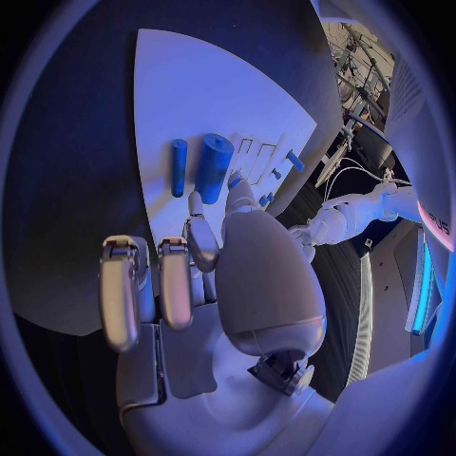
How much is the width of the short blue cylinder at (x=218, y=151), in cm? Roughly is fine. 3 cm
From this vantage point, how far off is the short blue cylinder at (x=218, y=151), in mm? 106 mm
